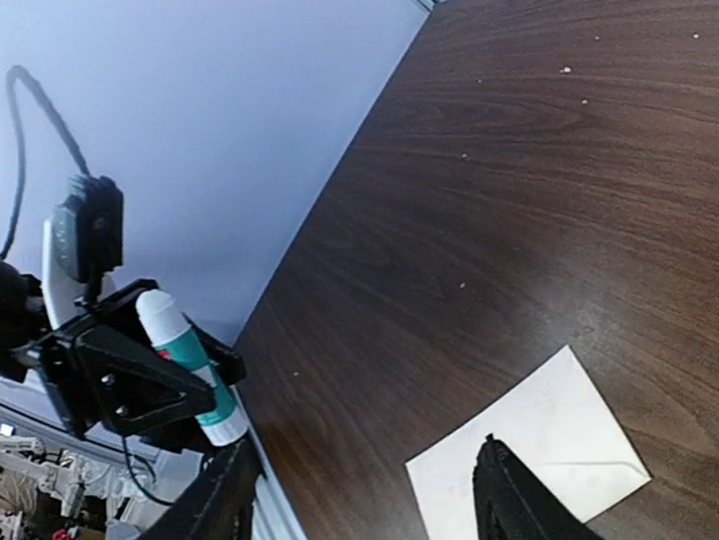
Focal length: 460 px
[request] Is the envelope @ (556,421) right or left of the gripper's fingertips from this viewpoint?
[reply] right
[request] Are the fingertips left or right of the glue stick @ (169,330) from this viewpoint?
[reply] right
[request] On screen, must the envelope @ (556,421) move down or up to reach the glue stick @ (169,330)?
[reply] up
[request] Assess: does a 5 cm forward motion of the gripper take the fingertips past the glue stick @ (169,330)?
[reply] nope
